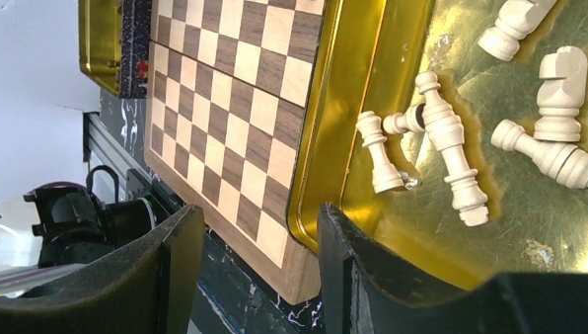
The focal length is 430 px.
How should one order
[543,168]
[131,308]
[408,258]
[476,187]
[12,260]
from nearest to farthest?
[131,308] < [543,168] < [476,187] < [408,258] < [12,260]

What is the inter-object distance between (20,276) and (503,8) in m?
0.49

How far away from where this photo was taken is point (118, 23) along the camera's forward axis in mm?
579

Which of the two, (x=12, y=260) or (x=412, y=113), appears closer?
(x=412, y=113)

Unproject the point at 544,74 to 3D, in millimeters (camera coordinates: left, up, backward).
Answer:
(-104, 38, -180)

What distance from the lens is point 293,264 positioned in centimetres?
30.8

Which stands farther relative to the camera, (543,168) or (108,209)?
(108,209)

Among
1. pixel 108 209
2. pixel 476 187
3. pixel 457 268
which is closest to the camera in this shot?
pixel 476 187

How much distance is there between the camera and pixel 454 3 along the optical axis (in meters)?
0.22

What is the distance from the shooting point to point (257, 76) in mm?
315

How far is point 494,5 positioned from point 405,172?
97 mm

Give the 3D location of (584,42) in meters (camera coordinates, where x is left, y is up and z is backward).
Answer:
(-0.120, 0.051, -0.179)

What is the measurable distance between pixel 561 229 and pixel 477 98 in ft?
0.23

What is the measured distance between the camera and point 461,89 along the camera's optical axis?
0.22m

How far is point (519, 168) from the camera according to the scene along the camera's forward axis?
20.3 cm

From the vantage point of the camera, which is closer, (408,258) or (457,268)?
(457,268)

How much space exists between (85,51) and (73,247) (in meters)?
0.28

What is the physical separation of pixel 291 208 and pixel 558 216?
0.444ft

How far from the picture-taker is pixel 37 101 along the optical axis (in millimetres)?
698

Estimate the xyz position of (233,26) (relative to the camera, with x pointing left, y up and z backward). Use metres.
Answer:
(0.048, 0.110, -0.332)

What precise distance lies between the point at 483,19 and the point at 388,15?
5.6 cm

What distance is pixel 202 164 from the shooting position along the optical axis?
39.7cm

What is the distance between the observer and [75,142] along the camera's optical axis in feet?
2.52
